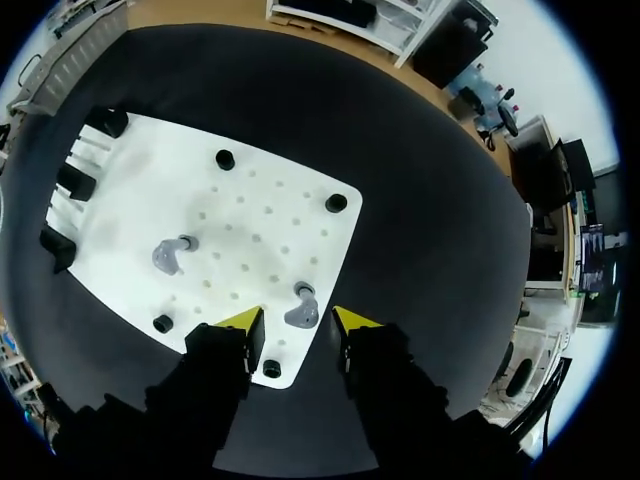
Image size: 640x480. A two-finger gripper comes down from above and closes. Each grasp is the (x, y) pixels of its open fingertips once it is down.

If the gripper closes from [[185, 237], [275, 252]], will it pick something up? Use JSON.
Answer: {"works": false, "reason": "finger_hits_object"}

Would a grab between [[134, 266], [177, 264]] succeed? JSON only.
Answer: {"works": false, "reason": "finger_hits_object"}

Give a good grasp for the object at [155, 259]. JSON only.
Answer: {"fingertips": [[175, 214], [186, 300]]}

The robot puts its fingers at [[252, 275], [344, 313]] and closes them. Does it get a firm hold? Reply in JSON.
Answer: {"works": true}

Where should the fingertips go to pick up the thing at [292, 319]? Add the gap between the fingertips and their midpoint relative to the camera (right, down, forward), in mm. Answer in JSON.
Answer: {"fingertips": [[267, 320], [326, 279]], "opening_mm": 45, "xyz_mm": [-6, 41, 126]}

